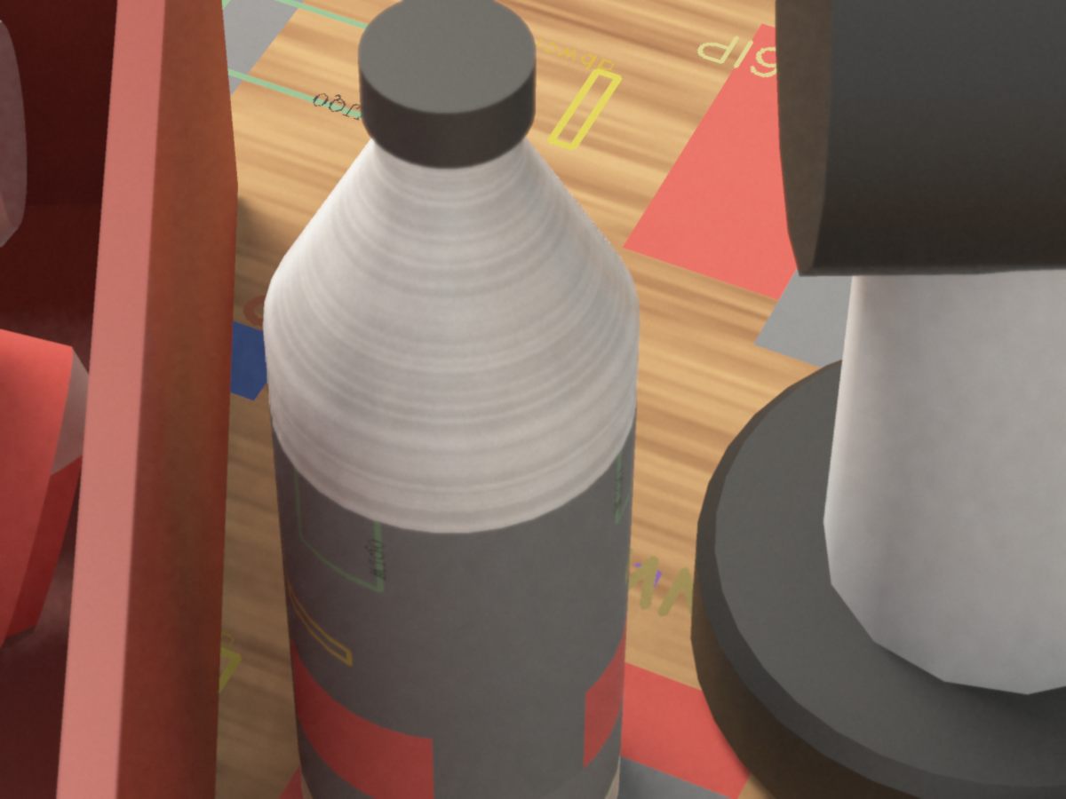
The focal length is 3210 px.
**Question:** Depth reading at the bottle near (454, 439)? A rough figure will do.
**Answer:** 56 centimetres

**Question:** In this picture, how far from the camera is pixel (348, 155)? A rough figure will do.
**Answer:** 83 centimetres

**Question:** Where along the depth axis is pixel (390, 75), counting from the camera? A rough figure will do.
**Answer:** 54 centimetres

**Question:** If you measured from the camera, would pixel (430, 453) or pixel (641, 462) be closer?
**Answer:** pixel (430, 453)

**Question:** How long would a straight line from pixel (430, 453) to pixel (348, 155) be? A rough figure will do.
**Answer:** 27 centimetres

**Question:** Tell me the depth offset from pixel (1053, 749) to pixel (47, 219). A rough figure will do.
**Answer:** 14 centimetres

